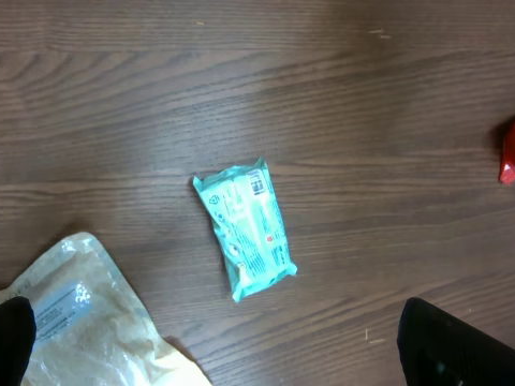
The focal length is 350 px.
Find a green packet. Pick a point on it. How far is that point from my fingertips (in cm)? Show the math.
Where the fingertips would meet: at (208, 317), depth ≈ 9.5 cm
Green packet: at (236, 193), depth ≈ 34.5 cm
Forward = object depth - fingertip depth = 34.5 - 9.5 = 25.0 cm
Right of the fingertips ≈ 2.6 cm
Down from the fingertips ≈ -3.4 cm
Total distance = √(forward² + right² + down²) = √(25.0² + 2.6² + (-3.4)²) = 25.4 cm
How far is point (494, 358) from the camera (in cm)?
6.3
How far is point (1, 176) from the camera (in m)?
0.324
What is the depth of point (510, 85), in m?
0.443
